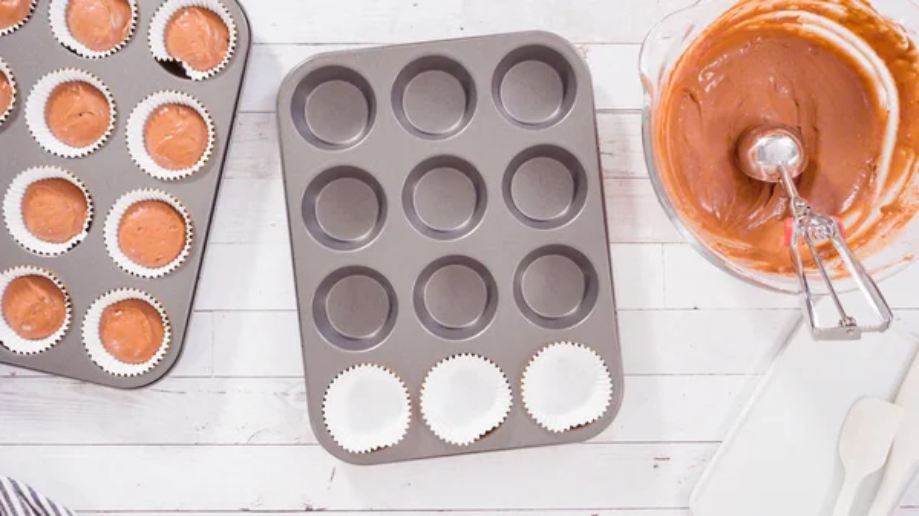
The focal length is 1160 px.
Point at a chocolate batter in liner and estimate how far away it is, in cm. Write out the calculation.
Location: (42, 115)
Edge pixels: (28, 98), (114, 129)
Size in the image = sqrt((114 - 28)**2 + (129 - 98)**2) = 91 px
True size ~ 7.7 cm
Depth = focal length * true size / size in the image = 1160 * 7.7 / 91 = 98.2 cm
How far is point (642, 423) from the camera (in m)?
1.028
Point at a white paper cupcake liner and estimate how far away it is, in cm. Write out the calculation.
Location: (464, 398)
Edge pixels: (429, 426), (503, 372)
Size in the image = sqrt((503 - 429)**2 + (426 - 372)**2) = 92 px
True size ~ 7.6 cm
Depth = focal length * true size / size in the image = 1160 * 7.6 / 92 = 95.8 cm
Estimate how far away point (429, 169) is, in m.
0.981
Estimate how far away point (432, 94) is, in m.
0.990
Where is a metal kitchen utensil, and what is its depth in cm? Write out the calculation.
Location: (446, 219)
Edge pixels: (428, 45), (474, 449)
Size in the image = sqrt((474 - 428)**2 + (449 - 45)**2) = 407 px
True size ~ 33.7 cm
Depth = focal length * true size / size in the image = 1160 * 33.7 / 407 = 96.0 cm
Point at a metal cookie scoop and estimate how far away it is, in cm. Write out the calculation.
Location: (809, 228)
Edge pixels: (758, 127), (861, 333)
Size in the image = sqrt((861 - 758)**2 + (333 - 127)**2) = 230 px
True size ~ 17.2 cm
Depth = focal length * true size / size in the image = 1160 * 17.2 / 230 = 86.7 cm
